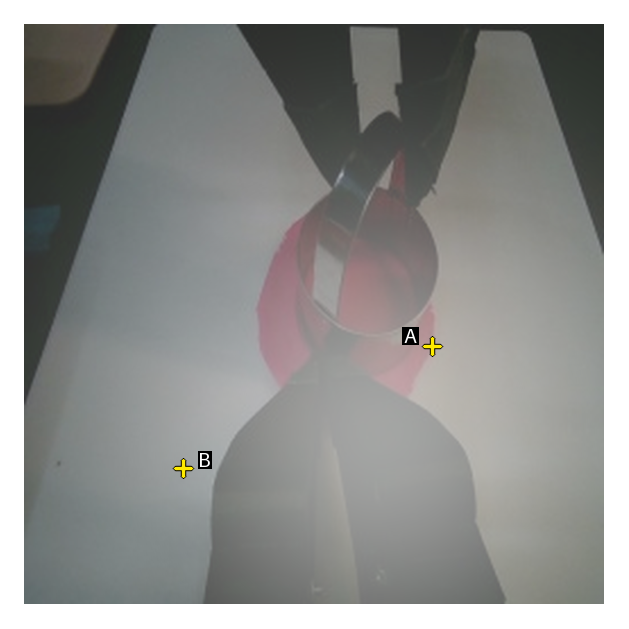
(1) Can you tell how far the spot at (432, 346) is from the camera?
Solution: 16.9 centimetres
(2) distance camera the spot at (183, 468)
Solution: 14.8 centimetres
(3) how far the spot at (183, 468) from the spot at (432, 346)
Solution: 11.9 centimetres
